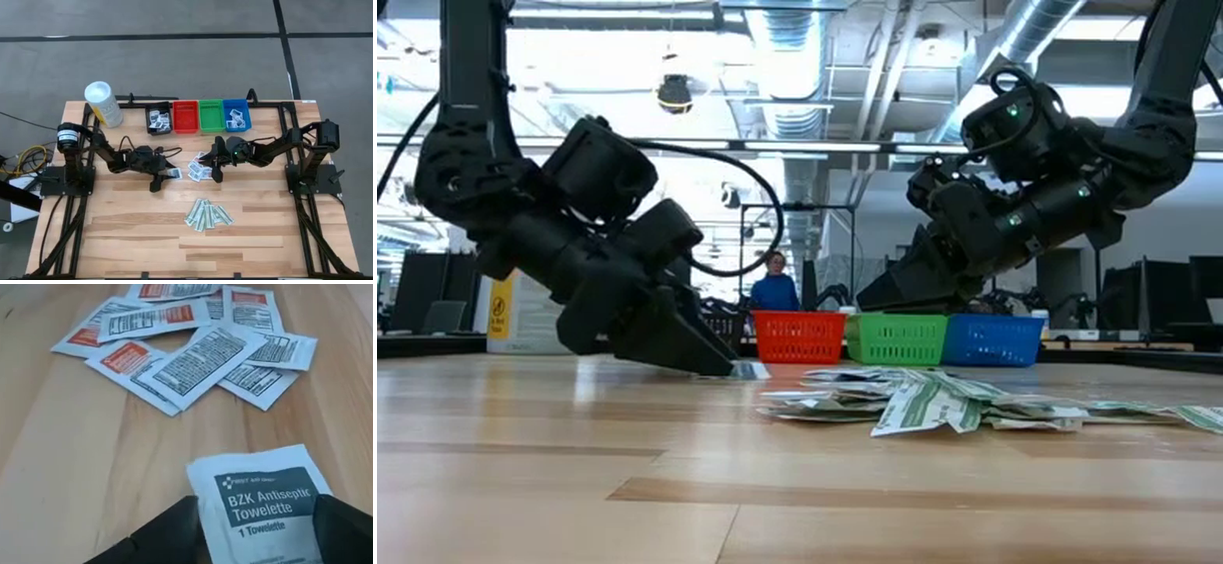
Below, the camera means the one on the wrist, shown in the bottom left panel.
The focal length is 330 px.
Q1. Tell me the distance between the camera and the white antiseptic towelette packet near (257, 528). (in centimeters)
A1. 10.7 centimetres.

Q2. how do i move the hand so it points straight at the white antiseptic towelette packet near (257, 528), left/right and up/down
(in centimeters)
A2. Left 0.1 centimetres; down 0.3 centimetres.

